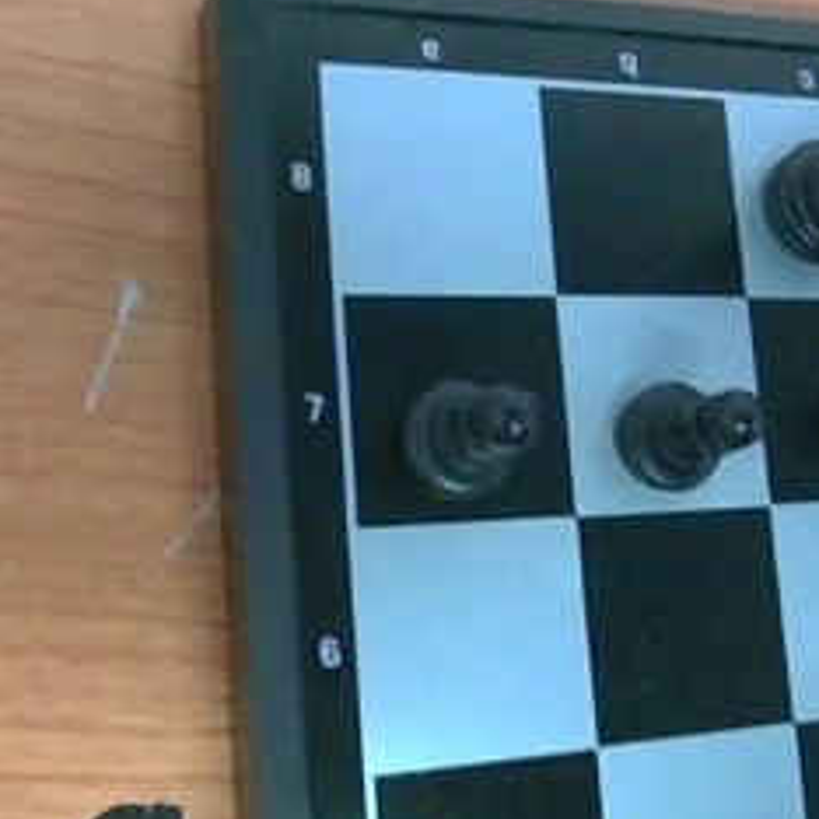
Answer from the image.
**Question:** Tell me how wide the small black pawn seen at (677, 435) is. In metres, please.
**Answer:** 0.014 m.

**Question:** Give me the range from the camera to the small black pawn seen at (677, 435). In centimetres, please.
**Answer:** 19.1 cm.

